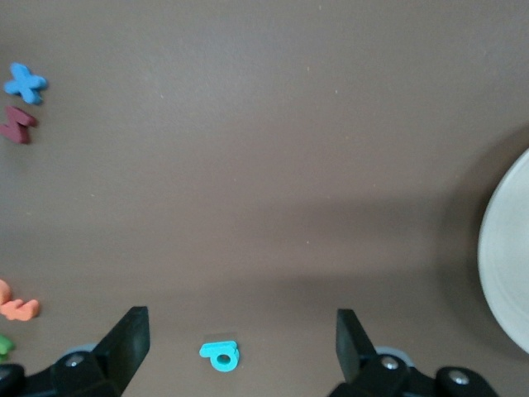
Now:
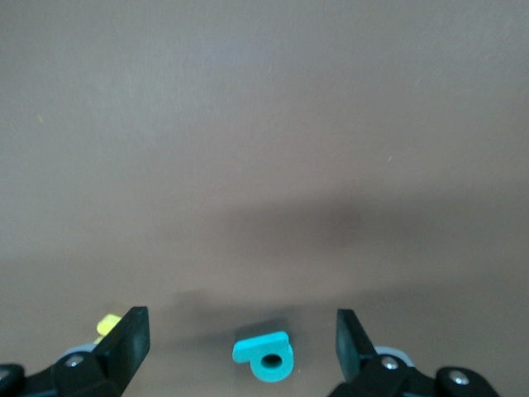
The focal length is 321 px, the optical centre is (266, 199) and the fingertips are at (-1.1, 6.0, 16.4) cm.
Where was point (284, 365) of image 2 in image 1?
[232, 362]
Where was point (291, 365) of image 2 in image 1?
[236, 362]
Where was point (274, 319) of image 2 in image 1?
[228, 331]
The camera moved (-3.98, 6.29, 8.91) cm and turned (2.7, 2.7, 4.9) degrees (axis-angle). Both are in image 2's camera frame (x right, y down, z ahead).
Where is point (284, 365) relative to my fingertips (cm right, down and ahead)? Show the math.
In image 1: (232, 362)
Lens distortion: small
With the camera's turn undone = (232, 362) rotated by (-2.7, -2.7, -4.9) degrees = (231, 385)
Parallax in x = 231 - 284 = -53 px
Pixels from centre = 231 - 266 = -35 px
Depth = (focal length * move right - pixels from centre * move ahead) / parallax = (321 * (-3.98) - (-35) * 8.91) / (-53) = (-1277.58 - (-311.85)) / (-53) = -965.73 / (-53) = 18.2 cm
Right of the camera = (x - centre x) * depth / focal length = (284 - 266) * 18.2 / 321 = 1.0 cm
Down from the camera = (y - centre y) * depth / focal length = (365 - 199) * 18.2 / 321 = 9.4 cm
From the fingertips = (right, down, depth) - fingertips = (1.0, 9.4, 18.2) - (-1.1, 6.0, 16.4) = (2.1, 3.4, 1.8) cm
Between the fingers? no
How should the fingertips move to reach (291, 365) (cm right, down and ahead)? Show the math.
In image 1: (236, 362)
Lens distortion: small
With the camera's turn undone = (236, 362) rotated by (-2.7, -2.7, -4.9) degrees = (235, 385)
Parallax in x = 235 - 291 = -56 px
Pixels from centre = 235 - 266 = -31 px
Depth = (focal length * move right - pixels from centre * move ahead) / parallax = (321 * (-3.98) - (-31) * 8.91) / (-56) = (-1277.58 - (-276.21)) / (-56) = -1001.37 / (-56) = 17.9 cm
Right of the camera = (x - centre x) * depth / focal length = (291 - 266) * 17.9 / 321 = 1.4 cm
Down from the camera = (y - centre y) * depth / focal length = (365 - 199) * 17.9 / 321 = 9.3 cm
From the fingertips = (right, down, depth) - fingertips = (1.4, 9.3, 17.9) - (-1.1, 6.0, 16.4) = (2.5, 3.3, 1.5) cm
Between the fingers? no
